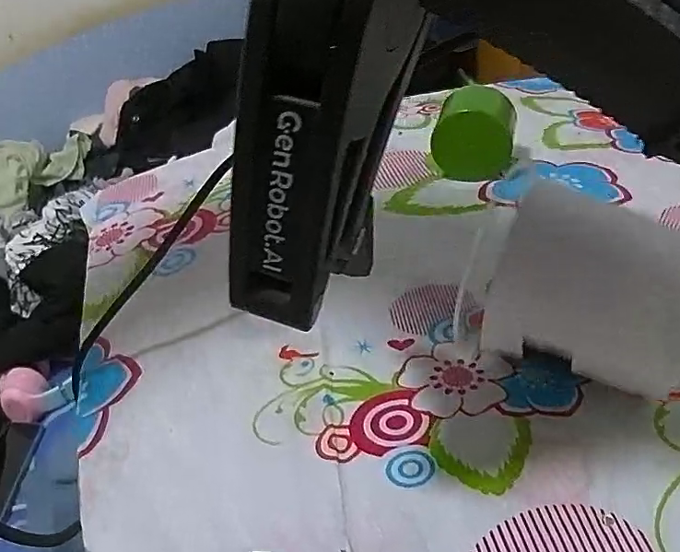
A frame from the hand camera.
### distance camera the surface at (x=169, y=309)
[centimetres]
about 28.4 centimetres

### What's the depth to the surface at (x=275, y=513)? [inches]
about 6.9 inches

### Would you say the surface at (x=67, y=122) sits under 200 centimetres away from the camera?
yes

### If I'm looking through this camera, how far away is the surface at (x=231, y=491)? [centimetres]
about 18.5 centimetres

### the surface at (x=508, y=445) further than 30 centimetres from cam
no

